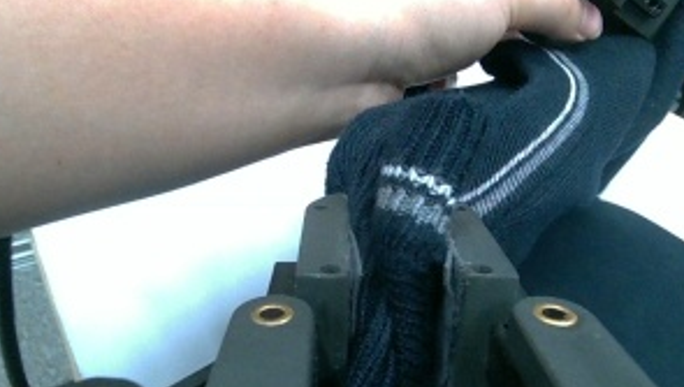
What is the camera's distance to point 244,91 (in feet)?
0.430

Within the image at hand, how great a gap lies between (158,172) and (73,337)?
134 mm

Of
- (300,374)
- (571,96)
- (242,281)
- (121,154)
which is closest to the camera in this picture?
(300,374)

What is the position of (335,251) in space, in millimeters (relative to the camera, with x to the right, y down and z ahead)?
(-1, 10, 87)

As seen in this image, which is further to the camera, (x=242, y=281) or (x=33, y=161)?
(x=242, y=281)

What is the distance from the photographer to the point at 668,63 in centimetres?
25.0

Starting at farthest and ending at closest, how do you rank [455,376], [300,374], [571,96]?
[571,96] → [455,376] → [300,374]

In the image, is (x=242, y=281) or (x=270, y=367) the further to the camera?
(x=242, y=281)

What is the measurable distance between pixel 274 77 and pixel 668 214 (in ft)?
1.045

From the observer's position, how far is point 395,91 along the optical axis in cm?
17.5

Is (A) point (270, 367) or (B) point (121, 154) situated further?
(B) point (121, 154)

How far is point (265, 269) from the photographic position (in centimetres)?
25.6

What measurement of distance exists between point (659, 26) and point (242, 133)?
0.723 ft

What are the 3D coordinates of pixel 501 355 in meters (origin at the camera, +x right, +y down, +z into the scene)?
(0.024, 0.025, 0.075)

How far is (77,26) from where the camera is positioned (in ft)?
0.333

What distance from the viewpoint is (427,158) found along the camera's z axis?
0.370 feet

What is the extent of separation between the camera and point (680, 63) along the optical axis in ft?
0.827

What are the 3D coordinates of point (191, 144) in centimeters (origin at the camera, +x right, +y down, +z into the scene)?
(-3.8, -1.2, 12.8)

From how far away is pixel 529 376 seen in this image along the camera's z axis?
65 mm

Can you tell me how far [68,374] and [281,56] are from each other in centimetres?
96.0

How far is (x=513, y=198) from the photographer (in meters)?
0.150

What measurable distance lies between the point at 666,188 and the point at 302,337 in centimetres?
38.6

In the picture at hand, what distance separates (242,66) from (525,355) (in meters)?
0.095
